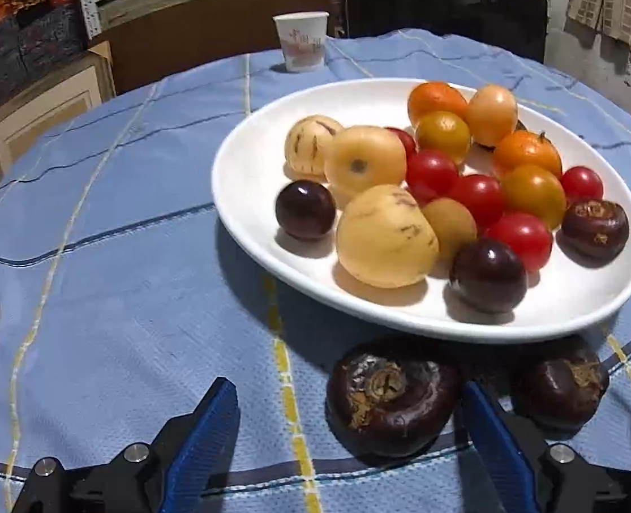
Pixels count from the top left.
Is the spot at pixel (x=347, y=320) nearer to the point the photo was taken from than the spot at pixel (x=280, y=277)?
no
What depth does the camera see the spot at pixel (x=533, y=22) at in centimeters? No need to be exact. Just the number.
113
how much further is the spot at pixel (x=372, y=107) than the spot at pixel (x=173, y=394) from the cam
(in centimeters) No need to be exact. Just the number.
14
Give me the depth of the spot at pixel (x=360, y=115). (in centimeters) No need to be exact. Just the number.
26
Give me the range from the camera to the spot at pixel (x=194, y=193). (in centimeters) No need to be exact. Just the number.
23
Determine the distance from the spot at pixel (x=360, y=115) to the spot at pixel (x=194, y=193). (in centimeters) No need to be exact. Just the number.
14
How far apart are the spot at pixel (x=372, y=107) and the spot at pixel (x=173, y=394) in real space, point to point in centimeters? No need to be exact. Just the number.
25
